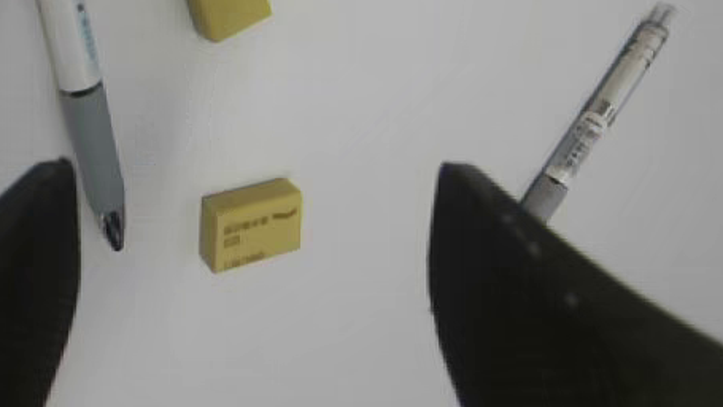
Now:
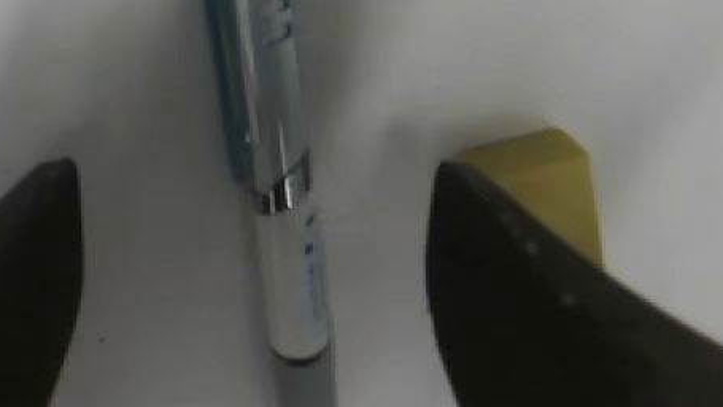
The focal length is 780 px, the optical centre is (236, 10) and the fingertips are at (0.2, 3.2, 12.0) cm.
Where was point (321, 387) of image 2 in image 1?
[99, 109]
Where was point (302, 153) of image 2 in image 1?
out of view
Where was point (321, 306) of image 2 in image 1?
[93, 48]
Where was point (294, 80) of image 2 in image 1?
out of view
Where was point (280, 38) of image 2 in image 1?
out of view
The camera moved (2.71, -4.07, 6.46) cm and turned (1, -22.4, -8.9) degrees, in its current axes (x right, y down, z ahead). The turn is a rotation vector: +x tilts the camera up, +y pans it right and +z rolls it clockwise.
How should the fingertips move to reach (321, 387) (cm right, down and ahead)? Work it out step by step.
Match in image 1: (99, 109)
Lens distortion: small
Corrected for the turn = (99, 109) rotated by (-1, 22.4, 8.9) degrees = (392, 125)
Shift in y = 125 - 387 = -262 px
Pixels from centre = 125 - 10 = 115 px
Depth = (focal length * move down - pixels from centre * move ahead) / shift = (780 * (-4.07) - 115 * 6.46) / (-262) = (-3174.6 - 742.9) / (-262) = -3917.5 / (-262) = 15.0 cm
Right of the camera = (x - centre x) * depth / focal length = (321 - 236) * 15.0 / 780 = 1.6 cm
Down from the camera = (y - centre y) * depth / focal length = (387 - 10) * 15.0 / 780 = 7.2 cm
Offset = (right, down, depth) - fingertips = (1.6, 7.2, 15.0) - (0.2, 3.2, 12.0) = (1.4, 4.0, 3.0) cm
Between the fingers? no
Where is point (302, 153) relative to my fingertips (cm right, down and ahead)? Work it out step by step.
Match in image 1: out of view, so can't triangulate
Estimated depth: about 13.8 cm
Right of the camera = (x - centre x) * depth / focal length = (302 - 236) * 13.8 / 780 = 1.2 cm
Down from the camera = (y - centre y) * depth / focal length = (153 - 10) * 13.8 / 780 = 2.5 cm
Offset = (right, down, depth) - fingertips = (1.2, 2.5, 13.8) - (0.2, 3.2, 12.0) = (1.0, -0.7, 1.8) cm
Between the fingers? no
